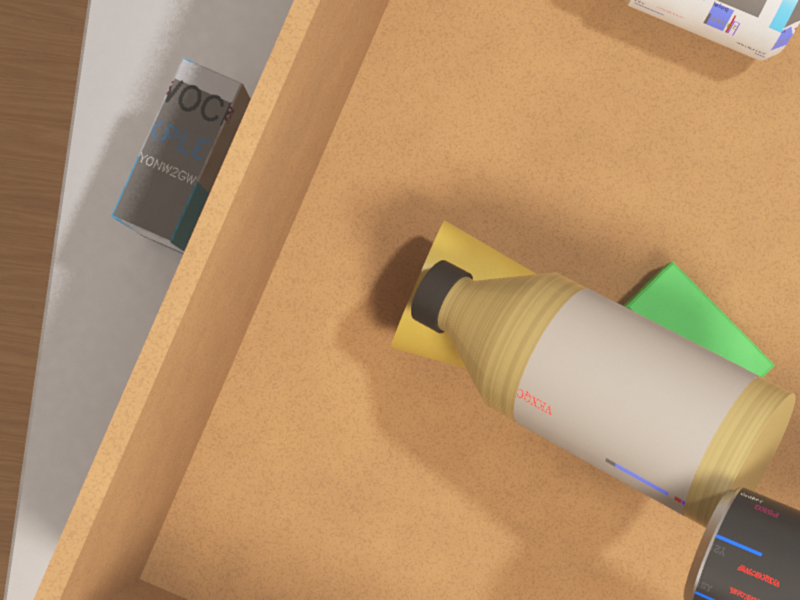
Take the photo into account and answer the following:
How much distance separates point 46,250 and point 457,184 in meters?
0.97

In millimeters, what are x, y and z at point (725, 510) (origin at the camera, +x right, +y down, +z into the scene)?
(122, 79, 608)

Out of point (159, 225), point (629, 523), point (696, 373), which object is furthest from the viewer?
point (629, 523)

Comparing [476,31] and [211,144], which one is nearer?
[211,144]

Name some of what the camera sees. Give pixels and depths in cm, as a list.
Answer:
- bottle [609,385]: 65.2 cm

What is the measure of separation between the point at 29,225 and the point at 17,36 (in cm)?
20.0

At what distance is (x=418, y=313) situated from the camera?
27.90 inches

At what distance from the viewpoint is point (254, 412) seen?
2.603 ft

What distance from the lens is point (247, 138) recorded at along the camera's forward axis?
58.3 centimetres

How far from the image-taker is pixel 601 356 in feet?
2.15

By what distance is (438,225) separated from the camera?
0.80 meters

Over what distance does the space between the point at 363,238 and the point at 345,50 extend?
4.48 inches

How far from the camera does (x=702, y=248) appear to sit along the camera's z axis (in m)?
0.80

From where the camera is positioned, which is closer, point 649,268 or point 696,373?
point 696,373

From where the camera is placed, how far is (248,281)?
72.2 cm

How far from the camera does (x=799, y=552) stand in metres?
0.59

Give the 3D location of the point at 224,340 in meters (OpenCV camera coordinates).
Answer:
(-0.079, 0.018, 0.725)

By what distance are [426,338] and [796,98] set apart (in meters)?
0.23
